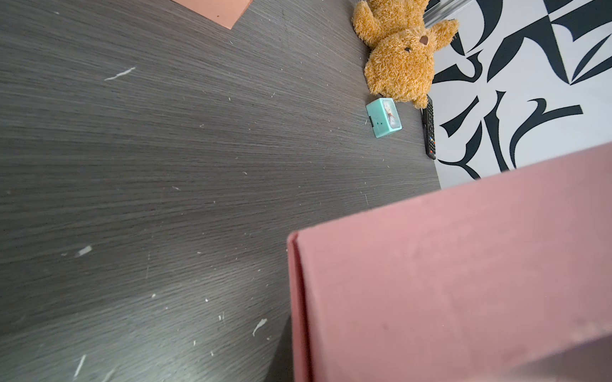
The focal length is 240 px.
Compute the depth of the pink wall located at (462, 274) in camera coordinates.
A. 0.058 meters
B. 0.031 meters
A
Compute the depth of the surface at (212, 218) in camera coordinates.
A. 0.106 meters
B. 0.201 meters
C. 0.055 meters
B
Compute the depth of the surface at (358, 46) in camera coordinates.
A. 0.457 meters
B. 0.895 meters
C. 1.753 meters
A
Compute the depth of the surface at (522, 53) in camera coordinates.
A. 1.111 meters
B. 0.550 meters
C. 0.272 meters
B
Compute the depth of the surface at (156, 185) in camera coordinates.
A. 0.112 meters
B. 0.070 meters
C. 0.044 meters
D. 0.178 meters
D
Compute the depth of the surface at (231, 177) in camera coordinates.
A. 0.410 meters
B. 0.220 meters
B
